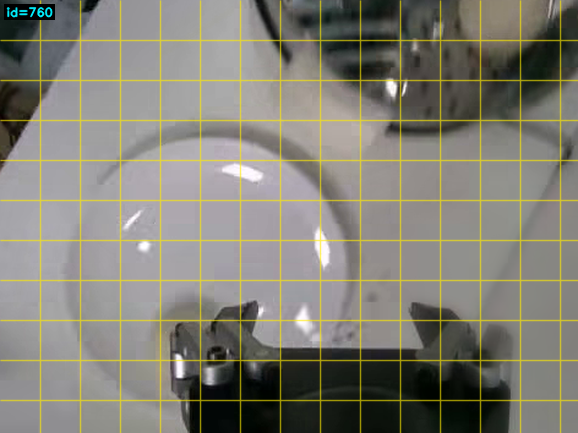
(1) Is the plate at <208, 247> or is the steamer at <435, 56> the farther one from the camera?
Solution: plate
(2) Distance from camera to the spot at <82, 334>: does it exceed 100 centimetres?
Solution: no
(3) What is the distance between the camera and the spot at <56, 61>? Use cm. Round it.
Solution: 93
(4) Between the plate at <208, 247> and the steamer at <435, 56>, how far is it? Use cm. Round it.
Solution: 31
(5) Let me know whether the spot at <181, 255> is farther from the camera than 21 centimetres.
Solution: yes
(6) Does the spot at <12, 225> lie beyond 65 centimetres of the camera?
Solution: no
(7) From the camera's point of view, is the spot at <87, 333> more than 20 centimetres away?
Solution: yes
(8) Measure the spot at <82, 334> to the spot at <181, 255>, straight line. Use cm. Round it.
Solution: 14
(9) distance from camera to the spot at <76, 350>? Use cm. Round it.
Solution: 47
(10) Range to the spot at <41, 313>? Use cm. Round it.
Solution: 47
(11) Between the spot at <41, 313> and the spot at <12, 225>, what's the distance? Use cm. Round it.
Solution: 10
